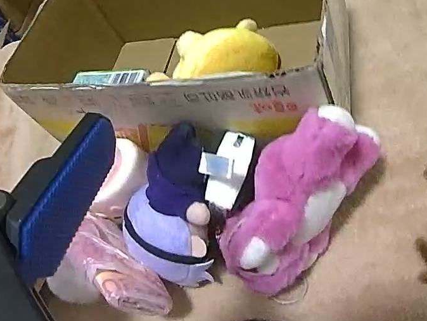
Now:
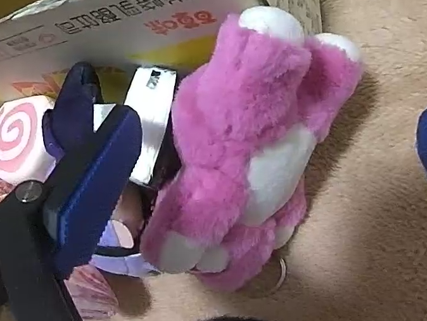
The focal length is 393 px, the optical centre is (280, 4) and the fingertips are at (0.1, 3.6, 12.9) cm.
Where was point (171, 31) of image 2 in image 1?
[265, 111]
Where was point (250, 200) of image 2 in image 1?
[303, 224]
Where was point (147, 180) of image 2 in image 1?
[230, 207]
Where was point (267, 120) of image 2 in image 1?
[325, 173]
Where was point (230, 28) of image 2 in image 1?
[312, 116]
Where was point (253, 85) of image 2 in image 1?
[323, 150]
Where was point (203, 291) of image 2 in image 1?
[240, 299]
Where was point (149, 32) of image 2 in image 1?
[250, 109]
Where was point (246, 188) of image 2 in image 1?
[303, 215]
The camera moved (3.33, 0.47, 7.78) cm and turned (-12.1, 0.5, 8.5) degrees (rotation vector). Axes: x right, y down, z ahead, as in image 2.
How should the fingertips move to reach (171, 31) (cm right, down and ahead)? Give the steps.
In image 1: (265, 111)
Lens distortion: small
Corrected for the turn = (265, 111) rotated by (12.1, -0.5, -8.5) degrees = (272, 27)
Shift in x = 272 - 171 = 101 px
Pixels from centre = 272 - 280 = -8 px
Depth = (focal length × move right - pixels from centre × move ahead) / shift = (393 × 3.33 - (-8) × 7.78) / 101 = (1308.69 - (-62.24)) / 101 = 1370.93 / 101 = 13.6 cm
Right of the camera = (x - centre x) × depth / focal length = (171 - 280) × 13.6 / 393 = -3.8 cm
Down from the camera = (y - centre y) × depth / focal length = (31 - 4) × 13.6 / 393 = 0.9 cm
Offset = (right, down, depth) - fingertips = (-3.8, 0.9, 13.6) - (0.1, 3.6, 12.9) = (-3.9, -2.7, 0.7) cm
Between the fingers? no
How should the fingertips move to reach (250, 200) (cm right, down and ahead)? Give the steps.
In image 1: (303, 224)
Lens distortion: too large to triangulate
Depth ≈ 11.7 cm
Right of the camera ≈ -1.0 cm
Down from the camera ≈ 6.4 cm
Offset = (right, down, depth) - fingertips = (-1.0, 6.4, 11.7) - (0.1, 3.6, 12.9) = (-1.1, 2.8, -1.2) cm
Between the fingers? no
